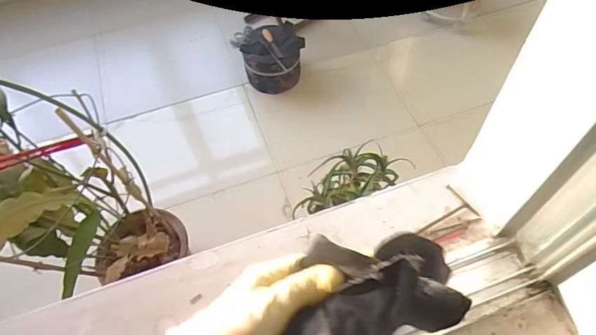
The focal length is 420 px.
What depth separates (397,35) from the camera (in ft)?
6.353

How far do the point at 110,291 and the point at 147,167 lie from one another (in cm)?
232.1

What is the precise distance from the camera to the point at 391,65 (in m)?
1.870

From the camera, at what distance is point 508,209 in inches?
19.28

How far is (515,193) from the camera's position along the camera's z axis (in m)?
0.477

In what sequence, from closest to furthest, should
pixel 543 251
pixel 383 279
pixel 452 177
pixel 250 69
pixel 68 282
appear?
pixel 383 279, pixel 543 251, pixel 452 177, pixel 68 282, pixel 250 69

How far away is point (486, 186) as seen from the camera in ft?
1.689

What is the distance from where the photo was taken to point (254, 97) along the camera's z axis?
67.89 inches

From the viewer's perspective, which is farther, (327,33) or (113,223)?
(327,33)

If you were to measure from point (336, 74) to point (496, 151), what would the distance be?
4.846 ft

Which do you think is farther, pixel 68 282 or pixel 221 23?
pixel 221 23

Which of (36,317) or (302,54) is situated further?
(302,54)

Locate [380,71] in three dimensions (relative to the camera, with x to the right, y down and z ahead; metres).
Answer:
(0.374, -0.437, 1.887)

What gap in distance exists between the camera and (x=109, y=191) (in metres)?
1.029

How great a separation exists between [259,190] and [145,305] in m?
1.001

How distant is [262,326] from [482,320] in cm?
28.1

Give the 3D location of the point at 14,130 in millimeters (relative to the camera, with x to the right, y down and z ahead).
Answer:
(-623, -82, 913)

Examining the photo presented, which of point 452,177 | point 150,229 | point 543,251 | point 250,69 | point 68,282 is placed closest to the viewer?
point 543,251

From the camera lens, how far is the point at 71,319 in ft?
1.588

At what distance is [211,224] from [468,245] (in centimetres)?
102.7

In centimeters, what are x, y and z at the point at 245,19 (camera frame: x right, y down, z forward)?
(-24.7, -69.3, 194.3)

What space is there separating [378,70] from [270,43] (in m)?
0.543

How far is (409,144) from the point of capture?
1.589 m
